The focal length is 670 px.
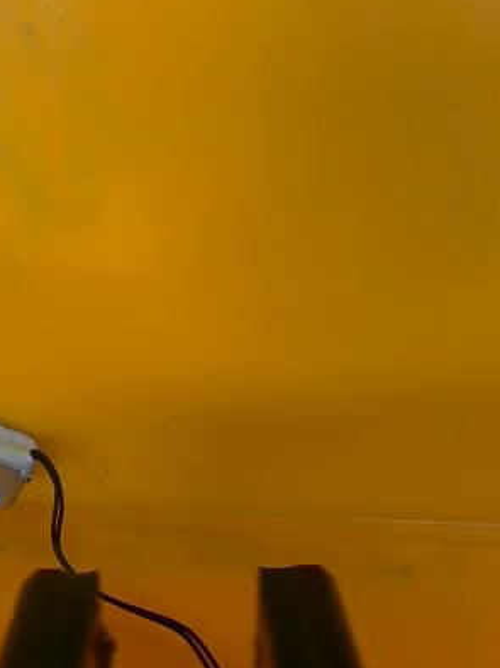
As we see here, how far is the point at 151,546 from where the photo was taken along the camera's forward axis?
141mm

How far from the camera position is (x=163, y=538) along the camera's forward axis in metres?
0.14

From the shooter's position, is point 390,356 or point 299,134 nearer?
point 299,134

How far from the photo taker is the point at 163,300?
0.12 meters

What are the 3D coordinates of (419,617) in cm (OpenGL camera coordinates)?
(3.3, -5.5, -13.9)

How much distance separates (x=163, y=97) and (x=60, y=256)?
0.110 ft

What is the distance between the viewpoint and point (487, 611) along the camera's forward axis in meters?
0.14

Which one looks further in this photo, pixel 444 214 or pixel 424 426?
pixel 424 426

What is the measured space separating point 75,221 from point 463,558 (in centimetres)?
11.0

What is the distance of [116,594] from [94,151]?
8.4 cm

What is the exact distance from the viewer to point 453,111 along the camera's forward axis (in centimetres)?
11.2

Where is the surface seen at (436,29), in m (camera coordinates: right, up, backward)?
(0.030, 0.049, -0.105)

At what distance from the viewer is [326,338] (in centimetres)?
13.1

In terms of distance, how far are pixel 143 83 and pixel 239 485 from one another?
0.279 feet

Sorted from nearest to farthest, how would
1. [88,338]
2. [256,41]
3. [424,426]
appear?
[256,41], [88,338], [424,426]

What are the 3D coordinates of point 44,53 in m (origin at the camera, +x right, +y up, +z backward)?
(-0.032, 0.044, -0.098)

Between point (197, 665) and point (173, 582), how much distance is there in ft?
0.06

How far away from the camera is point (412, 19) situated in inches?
4.09

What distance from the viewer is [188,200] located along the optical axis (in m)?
0.11

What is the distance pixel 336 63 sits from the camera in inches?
4.16

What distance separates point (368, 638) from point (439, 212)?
81 mm

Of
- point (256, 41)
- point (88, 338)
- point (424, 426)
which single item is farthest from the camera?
point (424, 426)
